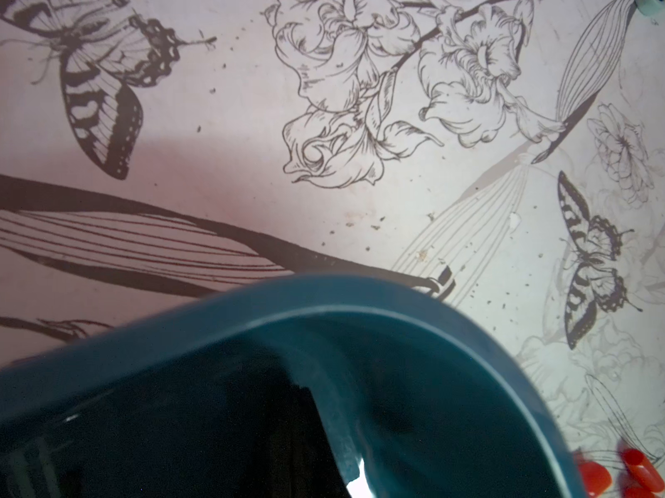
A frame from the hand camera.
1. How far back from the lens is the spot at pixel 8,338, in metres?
Approximately 0.070 m
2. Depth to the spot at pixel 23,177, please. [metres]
Approximately 0.076 m
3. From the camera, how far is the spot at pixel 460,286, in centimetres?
Approximately 14.2 cm
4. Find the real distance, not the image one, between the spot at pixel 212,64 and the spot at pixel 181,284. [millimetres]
Approximately 83 mm
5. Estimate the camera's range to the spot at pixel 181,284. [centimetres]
Approximately 9.2 cm
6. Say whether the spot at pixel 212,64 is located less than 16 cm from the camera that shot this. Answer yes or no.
Yes
